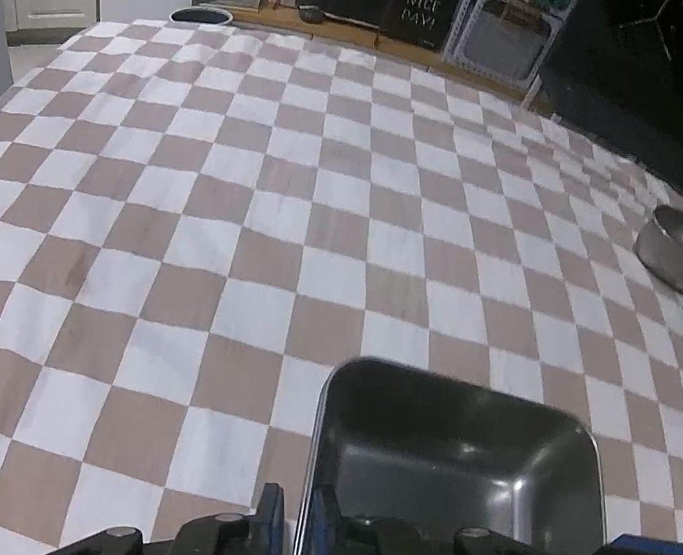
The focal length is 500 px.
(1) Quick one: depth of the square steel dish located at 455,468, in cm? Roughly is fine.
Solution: 22 cm
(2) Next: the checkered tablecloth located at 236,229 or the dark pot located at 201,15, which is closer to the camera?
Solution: The checkered tablecloth
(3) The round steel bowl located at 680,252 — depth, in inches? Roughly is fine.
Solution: 14 in
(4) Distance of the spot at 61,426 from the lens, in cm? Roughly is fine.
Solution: 19 cm
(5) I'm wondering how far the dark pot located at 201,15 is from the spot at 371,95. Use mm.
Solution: 1619 mm
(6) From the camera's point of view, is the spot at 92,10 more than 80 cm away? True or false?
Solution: True
